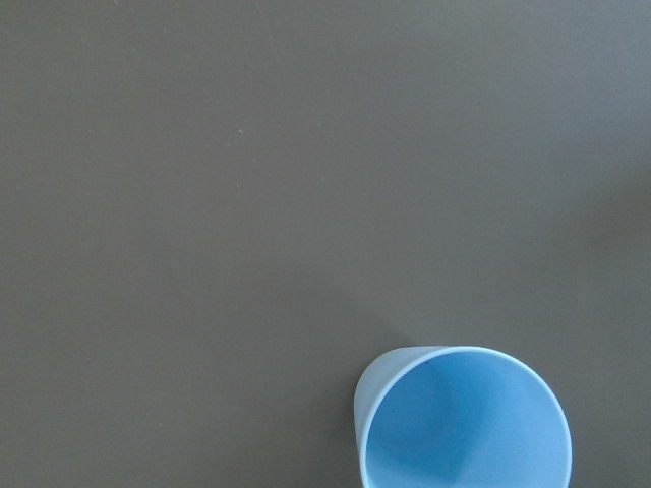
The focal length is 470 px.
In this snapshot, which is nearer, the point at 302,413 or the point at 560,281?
the point at 302,413

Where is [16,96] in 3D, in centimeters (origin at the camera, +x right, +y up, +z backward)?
(-16.1, 7.9, -24.5)

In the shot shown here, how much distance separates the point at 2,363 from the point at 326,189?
7.23 inches

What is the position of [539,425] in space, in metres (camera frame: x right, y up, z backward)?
(0.088, -0.073, -0.194)

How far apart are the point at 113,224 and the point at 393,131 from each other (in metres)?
0.157

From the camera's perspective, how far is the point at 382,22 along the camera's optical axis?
10.58 inches

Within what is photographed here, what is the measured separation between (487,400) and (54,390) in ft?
0.687

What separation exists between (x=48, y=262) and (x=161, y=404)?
9.1cm

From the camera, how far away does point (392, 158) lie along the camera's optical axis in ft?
0.856

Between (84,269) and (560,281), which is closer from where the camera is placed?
(84,269)

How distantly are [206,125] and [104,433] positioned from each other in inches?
6.49

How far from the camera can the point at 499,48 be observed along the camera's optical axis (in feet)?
0.898

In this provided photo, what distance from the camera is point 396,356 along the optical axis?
0.228 meters

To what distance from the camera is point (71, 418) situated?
0.761 feet

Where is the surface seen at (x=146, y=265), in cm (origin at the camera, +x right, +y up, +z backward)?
(-9.2, -1.0, -24.3)

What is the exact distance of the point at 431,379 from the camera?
0.247 m

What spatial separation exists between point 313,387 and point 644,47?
279 millimetres

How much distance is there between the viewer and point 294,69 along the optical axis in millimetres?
261

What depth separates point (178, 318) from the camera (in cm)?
24.2

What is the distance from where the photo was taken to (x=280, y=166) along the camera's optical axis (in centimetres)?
25.5
